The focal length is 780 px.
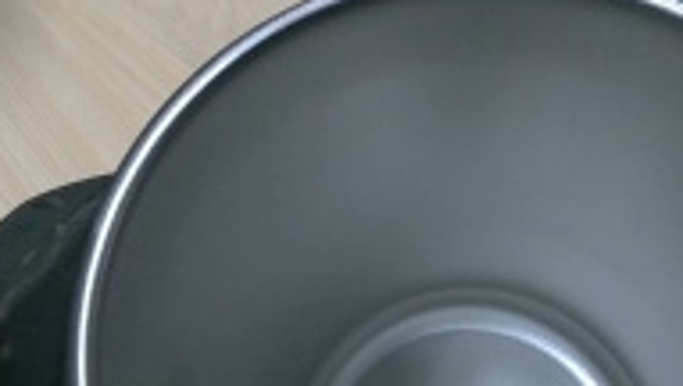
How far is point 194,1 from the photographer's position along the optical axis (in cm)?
37.4

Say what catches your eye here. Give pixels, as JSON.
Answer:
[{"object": "steel cup", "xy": [520, 319]}]

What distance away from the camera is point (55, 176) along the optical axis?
32.8cm

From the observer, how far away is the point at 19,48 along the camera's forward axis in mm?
370

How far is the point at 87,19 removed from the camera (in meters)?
0.38

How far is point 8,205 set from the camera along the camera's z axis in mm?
322

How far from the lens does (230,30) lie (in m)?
0.36

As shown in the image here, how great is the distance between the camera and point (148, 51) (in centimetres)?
36.0
